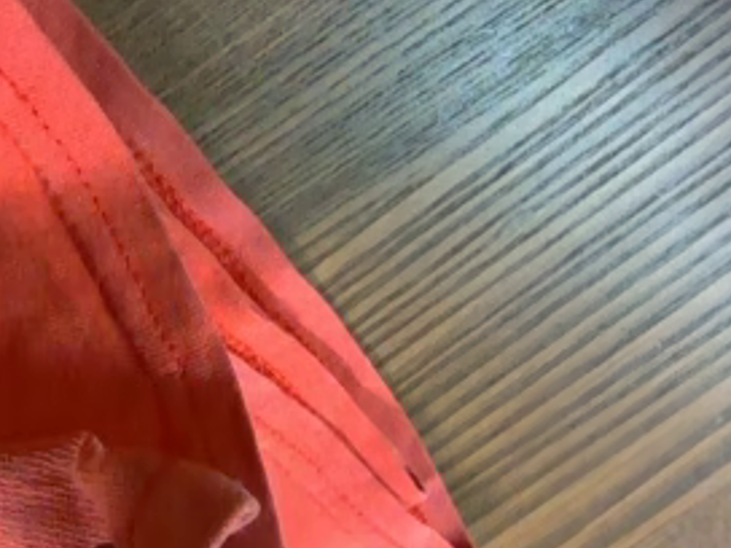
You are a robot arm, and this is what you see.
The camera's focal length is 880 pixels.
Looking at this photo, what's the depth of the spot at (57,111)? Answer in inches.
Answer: 5.3 inches.
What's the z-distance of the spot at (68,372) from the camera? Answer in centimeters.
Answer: 15.1 centimeters.
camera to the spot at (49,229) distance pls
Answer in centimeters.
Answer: 14.5 centimeters.
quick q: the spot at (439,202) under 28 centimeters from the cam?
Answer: Yes.
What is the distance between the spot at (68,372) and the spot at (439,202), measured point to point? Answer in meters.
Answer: 0.084 meters.
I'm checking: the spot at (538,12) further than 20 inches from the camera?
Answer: No.
